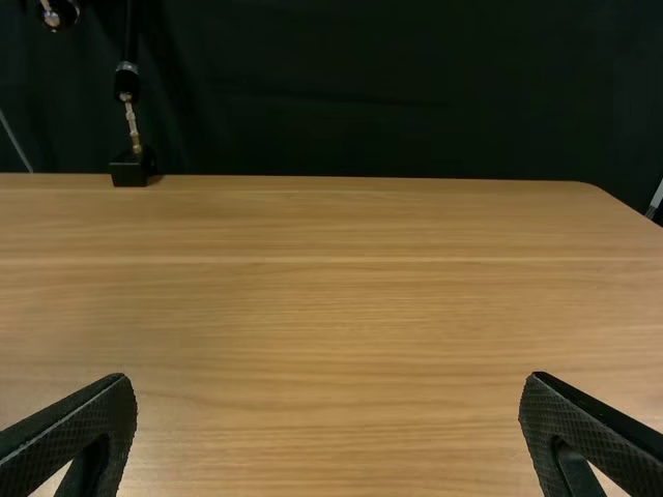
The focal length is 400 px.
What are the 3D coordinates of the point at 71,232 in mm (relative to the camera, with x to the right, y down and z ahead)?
(-286, -20, 451)

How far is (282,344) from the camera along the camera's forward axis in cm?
31.6

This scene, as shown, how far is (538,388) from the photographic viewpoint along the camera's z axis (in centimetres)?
8.7

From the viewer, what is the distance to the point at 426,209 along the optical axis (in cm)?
53.2

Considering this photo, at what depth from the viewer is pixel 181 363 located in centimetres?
29.5

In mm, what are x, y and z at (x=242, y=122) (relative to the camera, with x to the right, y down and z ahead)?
(-140, -219, 685)

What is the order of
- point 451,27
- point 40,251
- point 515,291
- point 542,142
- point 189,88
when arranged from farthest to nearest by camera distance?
1. point 542,142
2. point 189,88
3. point 451,27
4. point 40,251
5. point 515,291

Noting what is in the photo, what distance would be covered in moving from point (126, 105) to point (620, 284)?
63.6cm

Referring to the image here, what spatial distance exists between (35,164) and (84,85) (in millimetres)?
176

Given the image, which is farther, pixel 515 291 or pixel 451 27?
pixel 451 27

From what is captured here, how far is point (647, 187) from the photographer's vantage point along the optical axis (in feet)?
2.460

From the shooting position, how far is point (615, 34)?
0.621 meters

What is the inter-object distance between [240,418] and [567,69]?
2.347ft

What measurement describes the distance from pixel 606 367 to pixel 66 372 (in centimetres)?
40.2

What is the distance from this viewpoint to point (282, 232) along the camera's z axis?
0.467m

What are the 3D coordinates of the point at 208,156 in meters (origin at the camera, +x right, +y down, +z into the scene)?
(-0.207, -0.167, 0.716)

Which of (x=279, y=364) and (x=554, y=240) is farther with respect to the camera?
(x=554, y=240)

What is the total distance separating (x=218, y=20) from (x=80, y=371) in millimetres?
546

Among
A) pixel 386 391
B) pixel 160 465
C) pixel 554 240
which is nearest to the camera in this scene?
pixel 160 465

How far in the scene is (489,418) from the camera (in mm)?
264

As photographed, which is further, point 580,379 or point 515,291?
point 515,291

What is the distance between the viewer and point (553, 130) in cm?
69.5

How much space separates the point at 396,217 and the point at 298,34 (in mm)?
340
